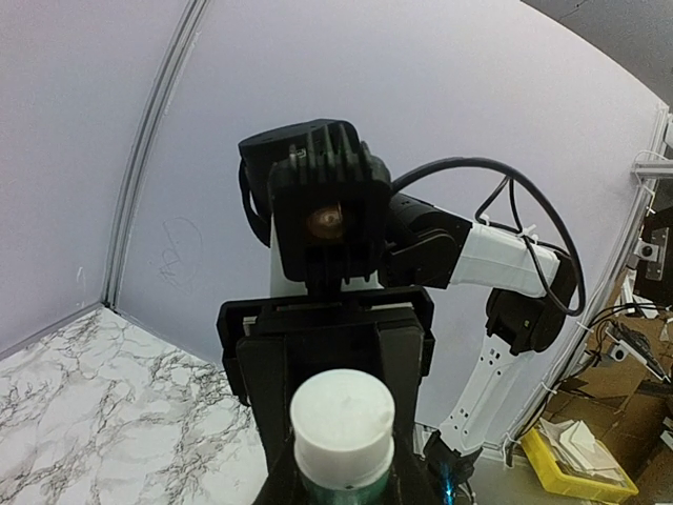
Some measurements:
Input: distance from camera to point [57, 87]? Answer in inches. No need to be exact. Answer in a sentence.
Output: The camera is separated from point [57, 87] by 15 in.
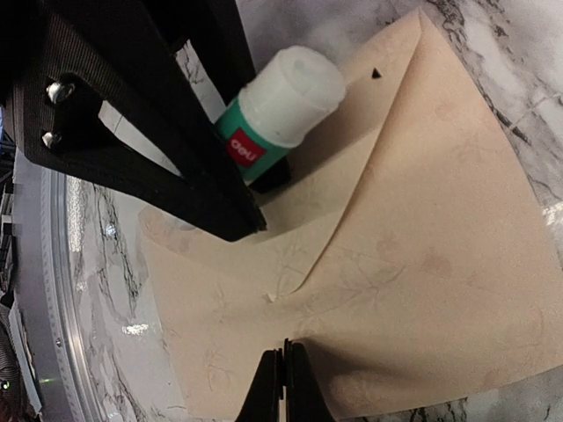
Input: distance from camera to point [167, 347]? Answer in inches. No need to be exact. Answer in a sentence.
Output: The camera is separated from point [167, 347] by 5 in.
